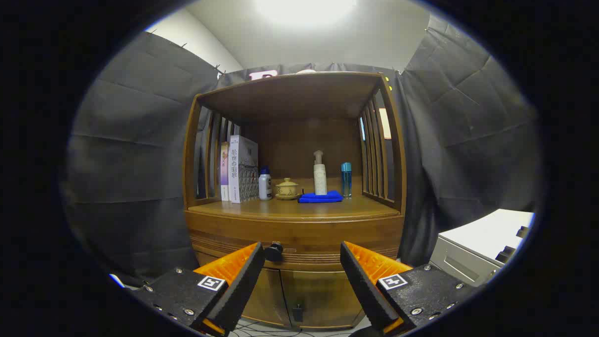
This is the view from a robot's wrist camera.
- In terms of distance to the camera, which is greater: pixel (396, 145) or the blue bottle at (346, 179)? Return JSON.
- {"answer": "blue bottle at (346, 179)"}
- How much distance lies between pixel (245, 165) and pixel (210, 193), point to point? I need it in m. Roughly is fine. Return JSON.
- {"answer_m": 0.16}
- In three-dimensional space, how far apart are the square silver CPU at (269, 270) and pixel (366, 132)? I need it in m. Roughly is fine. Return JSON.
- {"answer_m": null}
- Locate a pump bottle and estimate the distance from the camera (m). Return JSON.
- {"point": [319, 174], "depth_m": 0.57}
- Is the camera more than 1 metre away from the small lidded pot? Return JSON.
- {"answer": false}
